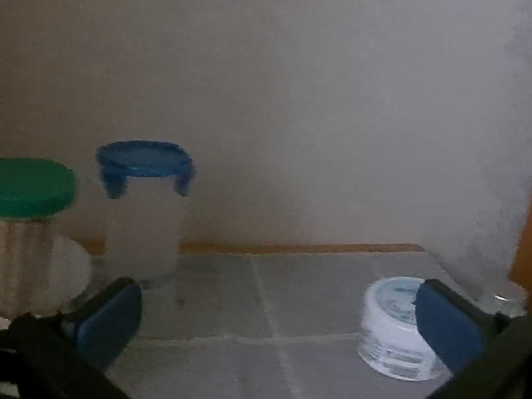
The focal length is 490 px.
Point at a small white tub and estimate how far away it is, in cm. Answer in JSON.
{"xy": [391, 336], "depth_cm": 37.5}
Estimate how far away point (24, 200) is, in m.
0.211
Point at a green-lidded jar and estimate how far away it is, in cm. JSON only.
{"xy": [22, 233], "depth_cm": 21.7}
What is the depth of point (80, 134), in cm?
50.6
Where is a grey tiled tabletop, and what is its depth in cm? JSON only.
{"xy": [219, 319], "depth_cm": 43.9}
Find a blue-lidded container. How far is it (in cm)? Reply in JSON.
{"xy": [145, 214], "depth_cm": 35.5}
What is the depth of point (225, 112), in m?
0.539
